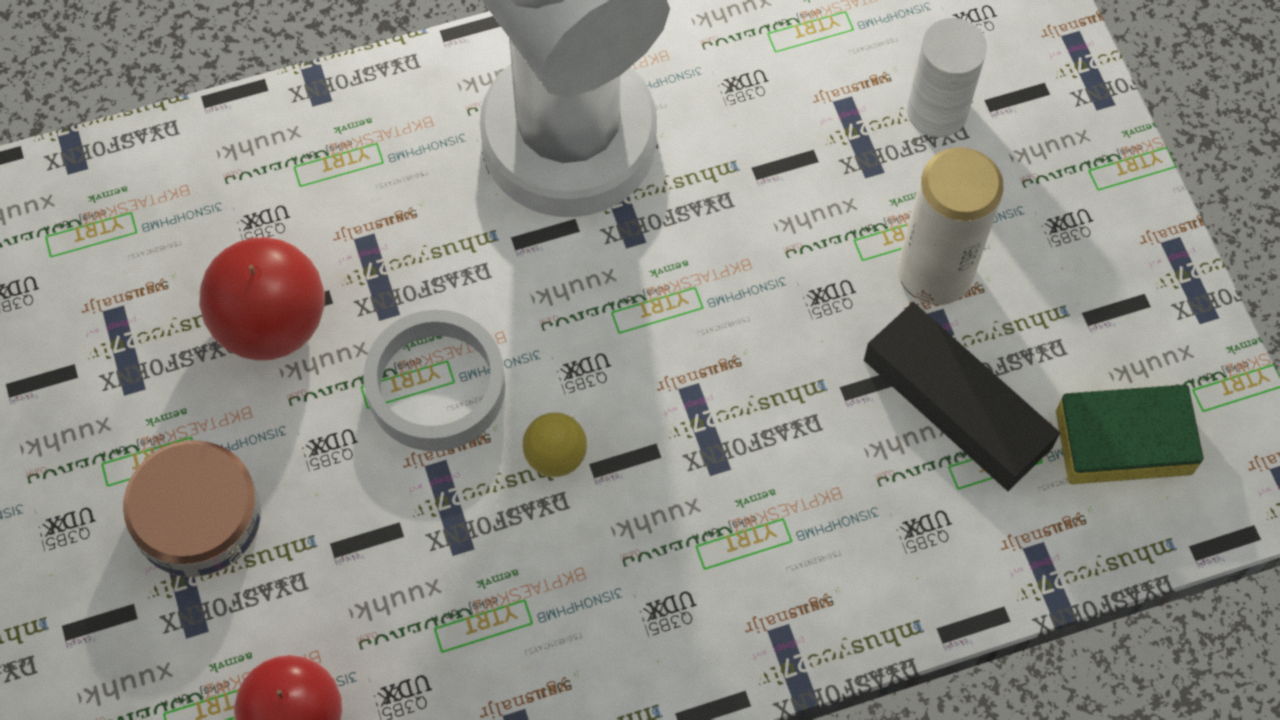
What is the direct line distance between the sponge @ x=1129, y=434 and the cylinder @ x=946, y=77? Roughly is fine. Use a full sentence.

The sponge @ x=1129, y=434 and the cylinder @ x=946, y=77 are 0.3 meters apart.

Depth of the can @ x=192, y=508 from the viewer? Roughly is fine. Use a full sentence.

Along the camera's viewing axis, the can @ x=192, y=508 is 1.4 meters out.

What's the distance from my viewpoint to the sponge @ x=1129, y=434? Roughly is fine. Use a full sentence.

The distance between the lens and the sponge @ x=1129, y=434 is 1.4 meters.

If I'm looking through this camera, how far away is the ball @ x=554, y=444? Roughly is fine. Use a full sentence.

The distance from the camera to the ball @ x=554, y=444 is 1.4 meters.

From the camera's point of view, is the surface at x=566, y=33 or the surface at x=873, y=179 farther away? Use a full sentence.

Of the surface at x=873, y=179 and the surface at x=566, y=33, the one with the larger depth is the surface at x=873, y=179.

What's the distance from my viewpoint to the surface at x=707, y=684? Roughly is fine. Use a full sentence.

The surface at x=707, y=684 appears at a camera distance of 1.4 meters.

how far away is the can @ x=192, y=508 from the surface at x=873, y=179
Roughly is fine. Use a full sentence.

The 3D distance between the surface at x=873, y=179 and the can @ x=192, y=508 comes to 0.5 meters.

